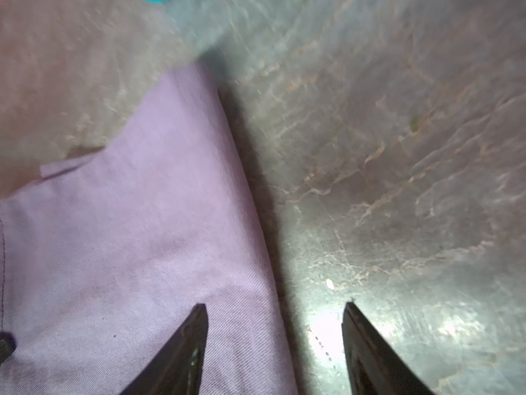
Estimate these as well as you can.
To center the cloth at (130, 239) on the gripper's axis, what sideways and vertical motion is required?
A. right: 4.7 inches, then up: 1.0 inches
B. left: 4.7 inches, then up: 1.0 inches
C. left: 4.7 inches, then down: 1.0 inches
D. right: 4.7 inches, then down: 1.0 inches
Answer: C
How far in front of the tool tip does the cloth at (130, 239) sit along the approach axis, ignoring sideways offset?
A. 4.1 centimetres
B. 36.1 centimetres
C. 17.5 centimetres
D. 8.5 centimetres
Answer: D
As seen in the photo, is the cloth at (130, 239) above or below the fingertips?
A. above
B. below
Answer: A
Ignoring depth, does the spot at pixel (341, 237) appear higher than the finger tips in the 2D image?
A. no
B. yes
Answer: B
